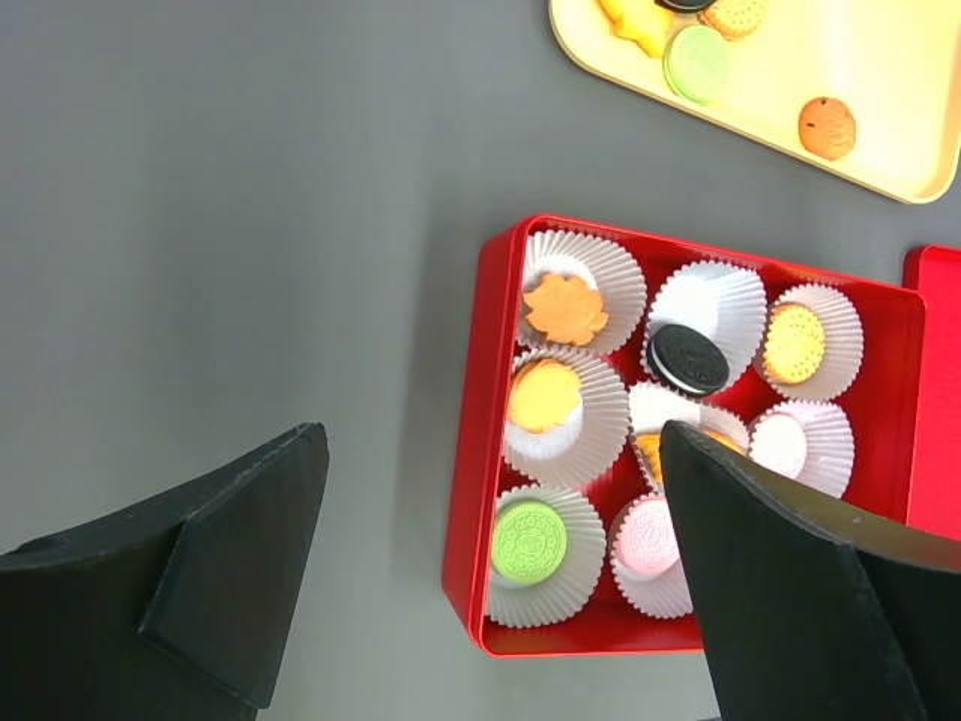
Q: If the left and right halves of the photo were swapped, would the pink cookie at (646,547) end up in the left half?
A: Yes.
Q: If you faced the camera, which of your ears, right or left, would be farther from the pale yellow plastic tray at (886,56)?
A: Right.
